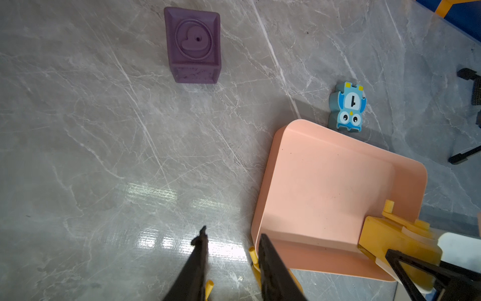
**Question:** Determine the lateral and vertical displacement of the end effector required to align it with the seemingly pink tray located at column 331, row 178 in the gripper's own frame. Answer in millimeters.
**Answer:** Right 160 millimetres and down 81 millimetres.

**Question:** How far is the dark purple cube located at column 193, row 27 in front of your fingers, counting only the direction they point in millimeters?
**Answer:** Approximately 147 millimetres.

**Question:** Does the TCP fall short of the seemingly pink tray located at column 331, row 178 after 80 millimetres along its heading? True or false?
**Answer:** True.

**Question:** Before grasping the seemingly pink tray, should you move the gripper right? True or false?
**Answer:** True.

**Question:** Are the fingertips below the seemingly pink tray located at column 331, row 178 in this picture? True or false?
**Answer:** True.

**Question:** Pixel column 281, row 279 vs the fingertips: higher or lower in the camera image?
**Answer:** Lower.

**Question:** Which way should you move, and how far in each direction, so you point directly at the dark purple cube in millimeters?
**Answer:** Left 44 millimetres and up 114 millimetres.

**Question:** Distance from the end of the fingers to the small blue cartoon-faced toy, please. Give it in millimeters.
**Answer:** Approximately 269 millimetres.

